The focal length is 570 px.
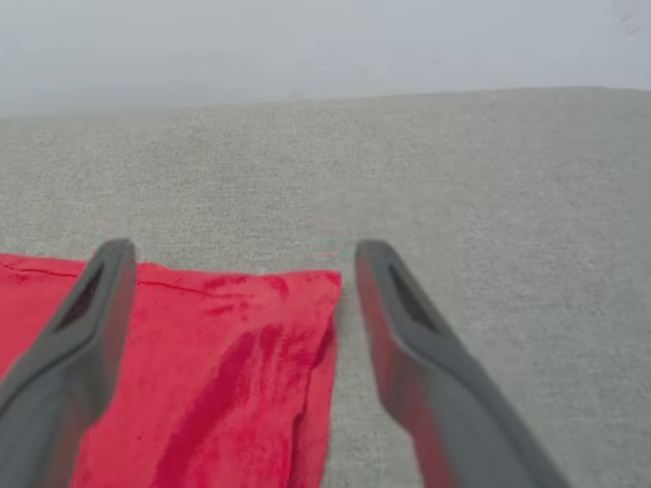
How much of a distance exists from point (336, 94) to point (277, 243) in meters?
0.394

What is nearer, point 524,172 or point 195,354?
point 195,354

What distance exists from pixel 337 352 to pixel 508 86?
1.665 ft

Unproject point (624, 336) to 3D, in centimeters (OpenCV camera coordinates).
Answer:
(13.5, 4.2, 28.0)

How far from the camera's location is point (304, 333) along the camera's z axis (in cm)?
25.2

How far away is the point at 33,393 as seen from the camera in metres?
0.068

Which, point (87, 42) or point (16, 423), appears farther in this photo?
point (87, 42)

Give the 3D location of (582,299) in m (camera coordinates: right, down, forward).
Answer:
(0.124, 0.027, 0.295)

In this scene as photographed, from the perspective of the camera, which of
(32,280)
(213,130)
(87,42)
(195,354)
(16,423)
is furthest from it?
(87,42)

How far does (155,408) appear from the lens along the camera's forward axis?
23.4 cm

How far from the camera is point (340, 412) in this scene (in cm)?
24.2

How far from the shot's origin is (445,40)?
630 mm

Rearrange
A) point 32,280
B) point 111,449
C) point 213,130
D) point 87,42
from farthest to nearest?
point 87,42 > point 213,130 > point 32,280 > point 111,449

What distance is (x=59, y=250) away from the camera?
311 mm

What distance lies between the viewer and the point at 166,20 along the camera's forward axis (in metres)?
0.593

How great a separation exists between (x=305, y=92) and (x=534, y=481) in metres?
0.632

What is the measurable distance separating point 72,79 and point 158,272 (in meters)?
0.458

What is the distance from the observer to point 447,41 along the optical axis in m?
0.630

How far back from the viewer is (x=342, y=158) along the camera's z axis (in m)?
0.384

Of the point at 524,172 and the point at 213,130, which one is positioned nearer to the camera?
the point at 524,172

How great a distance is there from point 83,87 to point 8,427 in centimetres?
66.5

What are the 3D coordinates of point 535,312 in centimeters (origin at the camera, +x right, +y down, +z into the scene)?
(9.9, 3.2, 28.7)

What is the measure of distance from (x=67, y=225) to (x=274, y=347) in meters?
0.167
